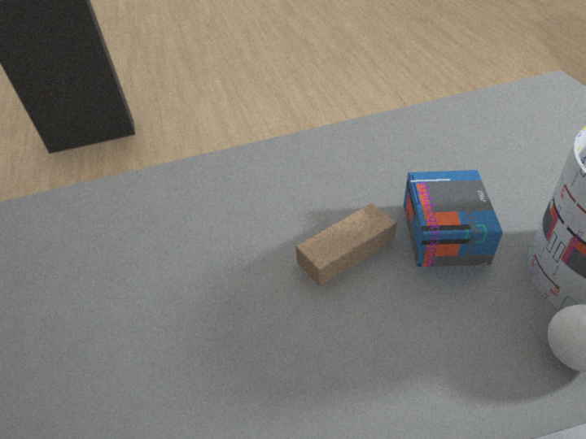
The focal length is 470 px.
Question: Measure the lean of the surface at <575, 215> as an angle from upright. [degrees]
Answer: 1°

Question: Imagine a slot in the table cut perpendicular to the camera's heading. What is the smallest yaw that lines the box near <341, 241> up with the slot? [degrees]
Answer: 35°

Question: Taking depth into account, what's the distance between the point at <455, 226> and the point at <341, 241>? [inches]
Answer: 3.2 in

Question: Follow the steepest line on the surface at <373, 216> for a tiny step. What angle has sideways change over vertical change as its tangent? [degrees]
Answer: 90°

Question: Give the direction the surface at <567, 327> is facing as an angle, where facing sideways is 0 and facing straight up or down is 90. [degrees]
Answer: 41°

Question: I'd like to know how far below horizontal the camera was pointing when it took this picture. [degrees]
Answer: 46°

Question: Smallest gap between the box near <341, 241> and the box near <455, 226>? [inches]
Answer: 0.5 in

